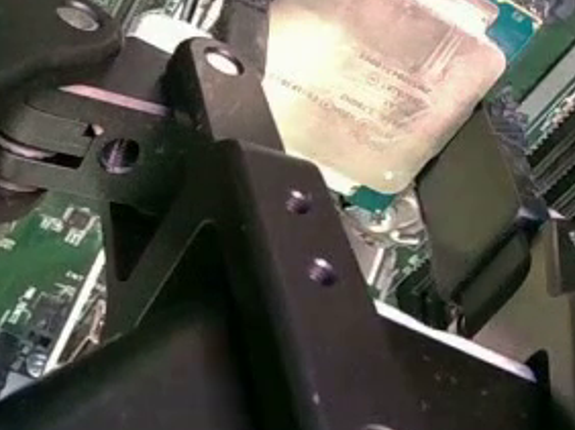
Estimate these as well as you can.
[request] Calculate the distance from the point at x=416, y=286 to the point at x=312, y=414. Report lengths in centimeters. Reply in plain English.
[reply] About 14.1 cm.
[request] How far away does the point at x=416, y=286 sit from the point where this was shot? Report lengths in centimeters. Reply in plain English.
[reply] The camera is 20.2 cm from the point at x=416, y=286.
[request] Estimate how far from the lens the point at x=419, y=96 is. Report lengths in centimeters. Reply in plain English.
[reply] 14.6 cm, roughly.
